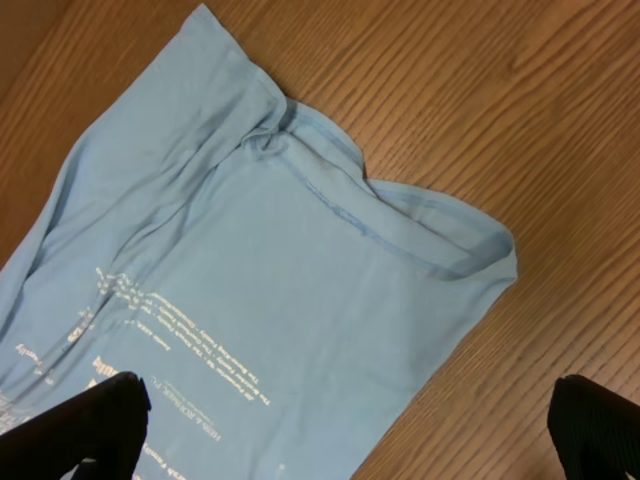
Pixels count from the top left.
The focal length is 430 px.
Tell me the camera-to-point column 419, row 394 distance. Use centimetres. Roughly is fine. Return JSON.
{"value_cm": 37}

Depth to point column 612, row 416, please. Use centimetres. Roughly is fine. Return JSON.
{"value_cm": 7}

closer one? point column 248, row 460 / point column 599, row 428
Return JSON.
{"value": "point column 599, row 428"}

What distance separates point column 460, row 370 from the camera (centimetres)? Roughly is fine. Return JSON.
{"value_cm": 37}

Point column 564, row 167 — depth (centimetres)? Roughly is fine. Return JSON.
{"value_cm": 34}

